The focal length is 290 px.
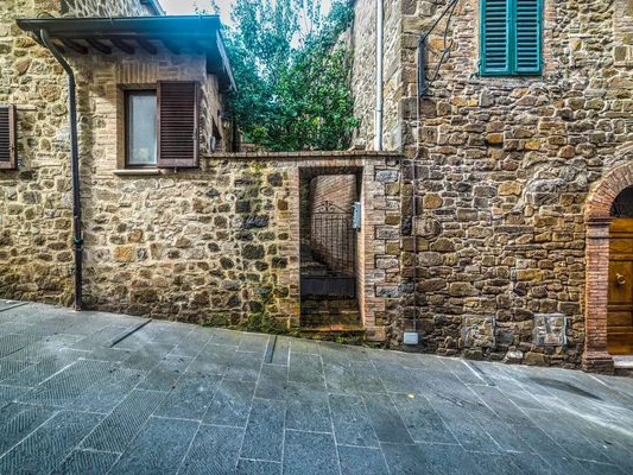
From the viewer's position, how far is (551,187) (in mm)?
4451

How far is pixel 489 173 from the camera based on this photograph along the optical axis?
4.43 metres

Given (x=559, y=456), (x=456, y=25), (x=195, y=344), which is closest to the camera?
(x=559, y=456)

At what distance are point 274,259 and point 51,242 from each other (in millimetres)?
3510

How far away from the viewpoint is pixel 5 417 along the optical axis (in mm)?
2104

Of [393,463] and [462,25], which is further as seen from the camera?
[462,25]

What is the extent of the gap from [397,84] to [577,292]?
4.20 m

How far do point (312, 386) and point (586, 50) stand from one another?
20.1 feet

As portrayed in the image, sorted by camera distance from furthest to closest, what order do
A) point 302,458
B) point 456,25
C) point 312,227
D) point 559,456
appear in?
1. point 312,227
2. point 456,25
3. point 559,456
4. point 302,458

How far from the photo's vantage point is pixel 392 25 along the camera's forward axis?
15.3 ft

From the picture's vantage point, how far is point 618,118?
176 inches

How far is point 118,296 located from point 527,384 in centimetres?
596

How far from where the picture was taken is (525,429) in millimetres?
2809

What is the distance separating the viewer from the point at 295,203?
14.1 feet

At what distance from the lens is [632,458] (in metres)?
2.63

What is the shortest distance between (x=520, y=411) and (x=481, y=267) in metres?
1.94

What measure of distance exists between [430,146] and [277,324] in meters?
3.56

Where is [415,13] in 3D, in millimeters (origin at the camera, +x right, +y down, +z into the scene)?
(1457, -3340, 4316)

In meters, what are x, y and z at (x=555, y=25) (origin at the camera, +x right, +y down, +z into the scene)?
(3.53, -3.15, 4.37)

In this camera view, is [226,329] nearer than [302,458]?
No

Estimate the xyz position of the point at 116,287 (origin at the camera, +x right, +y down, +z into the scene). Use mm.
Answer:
(-3109, 783, 4318)

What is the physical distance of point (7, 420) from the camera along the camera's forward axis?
207 cm

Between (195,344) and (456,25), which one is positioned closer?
(195,344)
